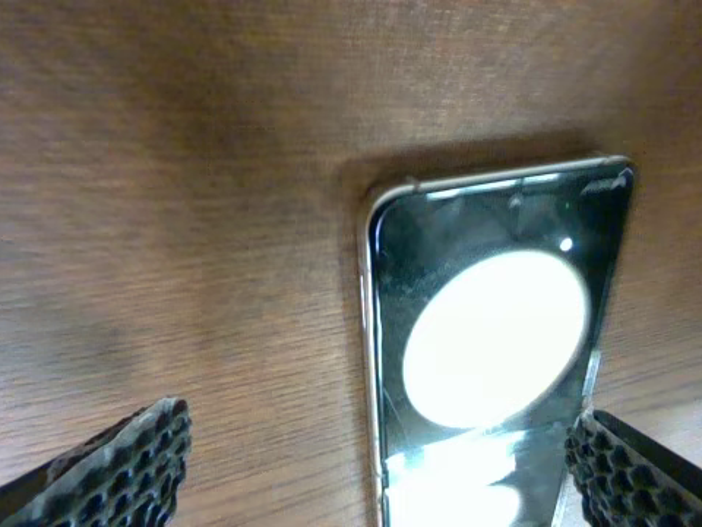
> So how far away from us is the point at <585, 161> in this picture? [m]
0.105m
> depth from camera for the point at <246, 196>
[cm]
9.7cm
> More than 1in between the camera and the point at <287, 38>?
yes
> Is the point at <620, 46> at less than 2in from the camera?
no
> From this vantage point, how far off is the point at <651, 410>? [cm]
17.6cm
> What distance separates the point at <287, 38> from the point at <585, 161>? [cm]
7.0cm
